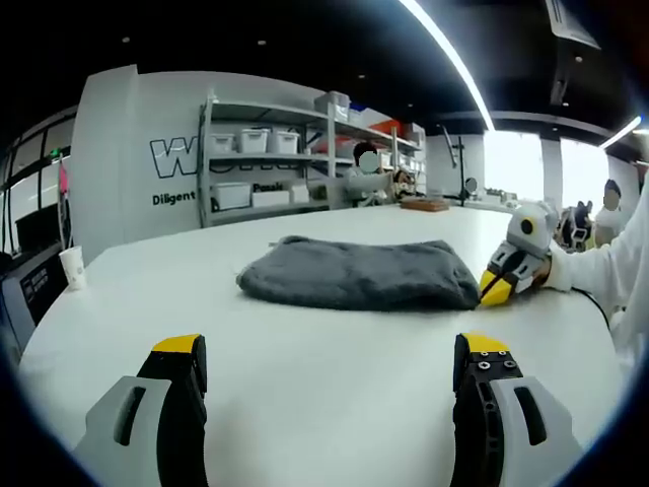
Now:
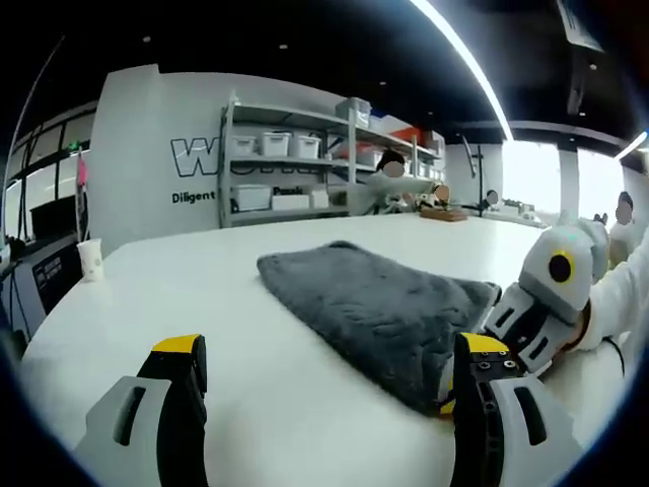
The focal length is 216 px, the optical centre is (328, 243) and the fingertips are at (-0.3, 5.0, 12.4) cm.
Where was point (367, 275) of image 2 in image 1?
[351, 264]
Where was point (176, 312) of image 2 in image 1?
[162, 315]
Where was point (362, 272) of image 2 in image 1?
[345, 261]
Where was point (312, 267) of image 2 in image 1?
[295, 260]
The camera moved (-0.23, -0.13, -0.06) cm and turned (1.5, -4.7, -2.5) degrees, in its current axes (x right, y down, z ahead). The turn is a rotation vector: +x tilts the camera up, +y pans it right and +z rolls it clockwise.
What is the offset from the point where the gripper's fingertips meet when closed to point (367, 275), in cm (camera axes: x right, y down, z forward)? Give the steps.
In image 1: (351, 264)
Lens distortion: small
Without the rotation = (351, 264) rotated by (-1.5, 4.7, 2.5) degrees = (368, 271)
Shift in y = 271 − 275 = -4 px, too small to triangulate
Estimated depth ≈ 29.4 cm
Right of the camera = (x − centre x) × depth / focal length = (367 − 328) × 29.4 / 216 = 5.3 cm
Down from the camera = (y − centre y) × depth / focal length = (275 − 243) × 29.4 / 216 = 4.4 cm
From the fingertips = (right, down, depth) − fingertips = (5.3, 4.4, 29.4) − (-0.3, 5.0, 12.4) = (5.6, -0.6, 17.0) cm
Would the fingertips close on that exact spot? no
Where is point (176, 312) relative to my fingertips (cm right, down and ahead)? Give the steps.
In image 1: (162, 315)
Lens distortion: too large to triangulate
Estimated depth ≈ 21.9 cm
Right of the camera ≈ -19.8 cm
Down from the camera ≈ 9.1 cm
From the fingertips = (right, down, depth) − fingertips = (-19.8, 9.1, 21.9) − (-0.3, 5.0, 12.4) = (-19.5, 4.1, 9.5) cm
Would the fingertips close on that exact spot? no
